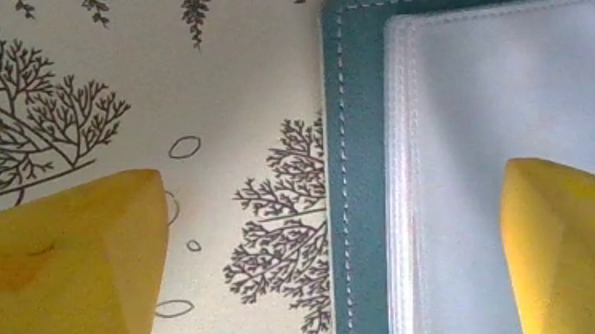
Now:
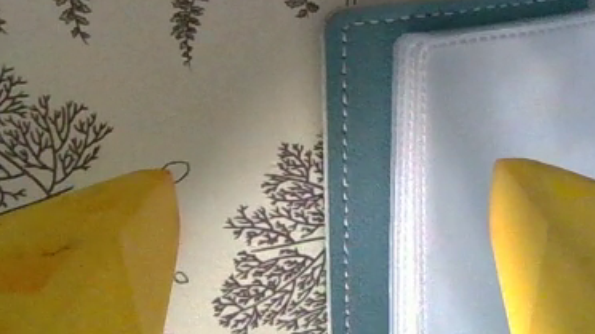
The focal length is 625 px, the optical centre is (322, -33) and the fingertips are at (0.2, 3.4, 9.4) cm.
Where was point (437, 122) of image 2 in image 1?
[426, 97]
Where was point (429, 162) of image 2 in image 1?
[421, 136]
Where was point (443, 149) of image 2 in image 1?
[433, 124]
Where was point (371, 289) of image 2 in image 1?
[370, 257]
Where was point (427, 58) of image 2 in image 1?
[416, 37]
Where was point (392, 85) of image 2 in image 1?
[384, 63]
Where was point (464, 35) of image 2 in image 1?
[448, 16]
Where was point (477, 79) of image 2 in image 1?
[462, 56]
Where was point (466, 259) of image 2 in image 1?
[459, 230]
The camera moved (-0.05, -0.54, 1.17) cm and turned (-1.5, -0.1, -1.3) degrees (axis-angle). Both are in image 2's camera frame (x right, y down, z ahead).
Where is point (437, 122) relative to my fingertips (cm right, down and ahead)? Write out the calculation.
In image 1: (426, 97)
Lens distortion: small
Corrected for the turn = (426, 97) rotated by (1.5, 0.1, 1.3) degrees = (424, 82)
Shift in y = 82 − 122 = -40 px
Pixels from centre = 82 − (-33) = 115 px
Depth = (focal length × move down − pixels from centre × move ahead) / shift = (625 × (-0.54) − 115 × 1.17) / (-40) = (-337.5 − 134.55) / (-40) = -472.05 / (-40) = 11.8 cm
Right of the camera = (x − centre x) × depth / focal length = (437 − 322) × 11.8 / 625 = 2.2 cm
Down from the camera = (y − centre y) × depth / focal length = (122 − (-33)) × 11.8 / 625 = 2.9 cm
From the fingertips = (right, down, depth) − fingertips = (2.2, 2.9, 11.8) − (0.2, 3.4, 9.4) = (2.0, -0.5, 2.4) cm
Would closing now pinch that exact spot? no
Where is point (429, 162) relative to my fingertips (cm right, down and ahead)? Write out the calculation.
In image 1: (421, 136)
Lens distortion: small
Corrected for the turn = (421, 136) rotated by (1.5, 0.1, 1.3) degrees = (418, 121)
Shift in y = 121 − 162 = -41 px
Pixels from centre = 121 − (-33) = 154 px
Depth = (focal length × move down − pixels from centre × move ahead) / shift = (625 × (-0.54) − 154 × 1.17) / (-41) = (-337.5 − 180.18) / (-41) = -517.68 / (-41) = 12.6 cm
Right of the camera = (x − centre x) × depth / focal length = (429 − 322) × 12.6 / 625 = 2.2 cm
Down from the camera = (y − centre y) × depth / focal length = (162 − (-33)) × 12.6 / 625 = 3.9 cm
From the fingertips = (right, down, depth) − fingertips = (2.2, 3.9, 12.6) − (0.2, 3.4, 9.4) = (2.0, 0.5, 3.2) cm
Would closing now pinch that exact spot? no
